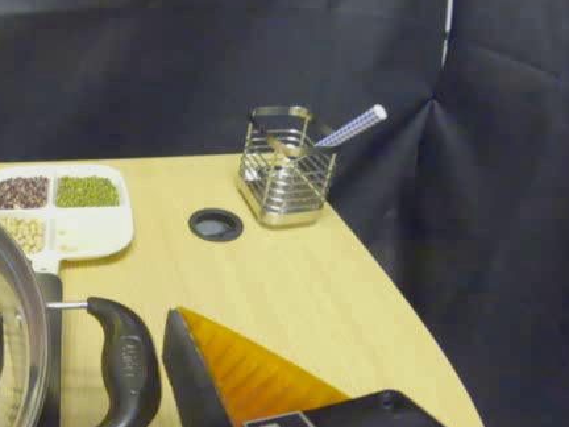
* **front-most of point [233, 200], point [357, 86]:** point [233, 200]
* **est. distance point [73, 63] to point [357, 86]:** 46.9 cm
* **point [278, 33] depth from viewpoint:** 59.4 cm
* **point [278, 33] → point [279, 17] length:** 2.8 cm
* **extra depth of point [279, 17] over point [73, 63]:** 9.6 cm
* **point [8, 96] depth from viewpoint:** 46.7 cm
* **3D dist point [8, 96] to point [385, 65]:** 61.9 cm
